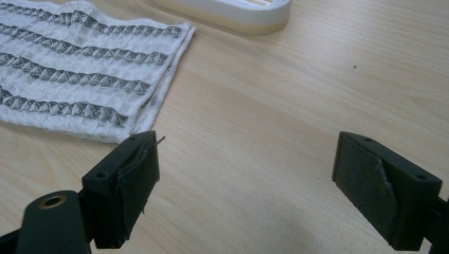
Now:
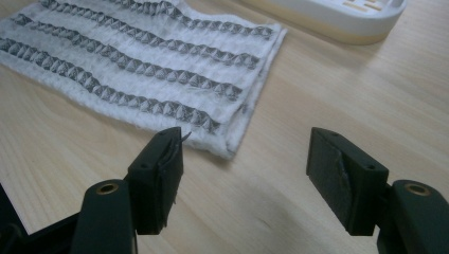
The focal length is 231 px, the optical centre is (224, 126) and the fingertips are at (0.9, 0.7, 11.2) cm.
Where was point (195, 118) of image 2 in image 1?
[103, 114]
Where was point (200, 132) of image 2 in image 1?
[106, 127]
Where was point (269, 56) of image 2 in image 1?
[178, 52]
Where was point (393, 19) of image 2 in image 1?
[283, 9]
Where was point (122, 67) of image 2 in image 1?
[35, 76]
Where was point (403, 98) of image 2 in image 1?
[299, 77]
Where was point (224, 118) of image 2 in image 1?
[132, 112]
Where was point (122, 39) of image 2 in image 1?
[36, 50]
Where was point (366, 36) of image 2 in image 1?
[265, 26]
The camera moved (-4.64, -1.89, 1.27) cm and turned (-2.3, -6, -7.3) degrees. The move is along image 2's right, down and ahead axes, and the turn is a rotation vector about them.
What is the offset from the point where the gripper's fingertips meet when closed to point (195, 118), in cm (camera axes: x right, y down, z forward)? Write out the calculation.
Match in image 1: (103, 114)
Lens distortion: small
Without the rotation = (103, 114) rotated by (2.3, 6, 7.3) degrees = (135, 92)
Parallax in x = 135 − 195 = -60 px
Pixels from centre = 135 − 224 = -89 px
Depth = (focal length × move right − pixels from centre × move ahead) ÷ parallax = (231 × (-4.64) − (-89) × 1.27) ÷ (-60) = (-1071.84 − (-113.03)) ÷ (-60) = -958.81 ÷ (-60) = 16.0 cm
Right of the camera = (x − centre x) × depth ÷ focal length = (195 − 224) × 16.0 ÷ 231 = -2.0 cm
Down from the camera = (y − centre y) × depth ÷ focal length = (118 − 126) × 16.0 ÷ 231 = -0.6 cm
From the fingertips = (right, down, depth) − fingertips = (-2.0, -0.6, 16.0) − (0.9, 0.7, 11.2) = (-2.9, -1.3, 4.8) cm
Between the fingers? no
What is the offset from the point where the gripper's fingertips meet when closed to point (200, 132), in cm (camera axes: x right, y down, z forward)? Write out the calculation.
Match in image 1: (106, 127)
Lens distortion: small
Without the rotation = (106, 127) rotated by (2.3, 6, 7.3) degrees = (136, 105)
Parallax in x = 136 − 200 = -64 px
Pixels from centre = 136 − 224 = -88 px
Depth = (focal length × move right − pixels from centre × move ahead) ÷ parallax = (231 × (-4.64) − (-88) × 1.27) ÷ (-64) = (-1071.84 − (-111.76)) ÷ (-64) = -960.08 ÷ (-64) = 15.0 cm
Right of the camera = (x − centre x) × depth ÷ focal length = (200 − 224) × 15.0 ÷ 231 = -1.6 cm
Down from the camera = (y − centre y) × depth ÷ focal length = (132 − 126) × 15.0 ÷ 231 = 0.4 cm
From the fingertips = (right, down, depth) − fingertips = (-1.6, 0.4, 15.0) − (0.9, 0.7, 11.2) = (-2.5, -0.3, 3.8) cm
Between the fingers? no
